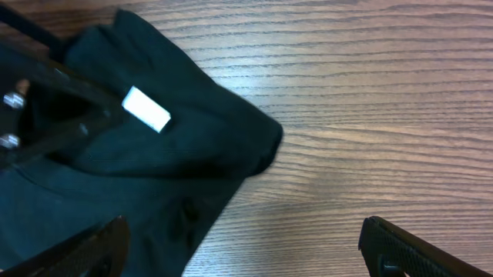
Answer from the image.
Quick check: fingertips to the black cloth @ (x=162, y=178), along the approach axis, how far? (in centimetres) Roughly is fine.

12

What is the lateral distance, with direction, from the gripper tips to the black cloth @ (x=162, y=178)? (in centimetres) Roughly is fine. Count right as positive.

-7

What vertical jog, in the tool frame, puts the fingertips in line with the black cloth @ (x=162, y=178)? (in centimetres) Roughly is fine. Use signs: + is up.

-6

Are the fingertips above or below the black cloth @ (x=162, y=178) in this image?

below

